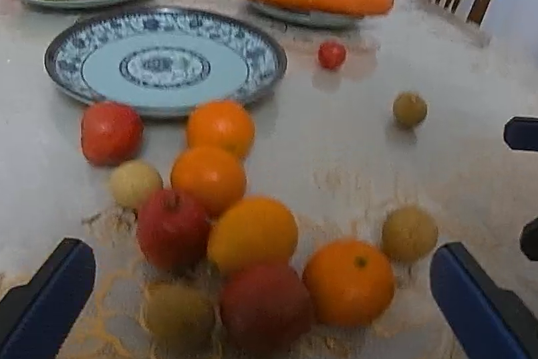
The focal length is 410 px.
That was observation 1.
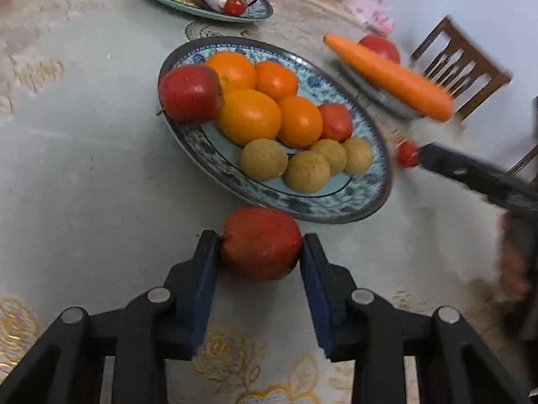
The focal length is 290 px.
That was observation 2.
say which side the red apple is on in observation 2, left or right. right
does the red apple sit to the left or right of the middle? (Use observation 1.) left
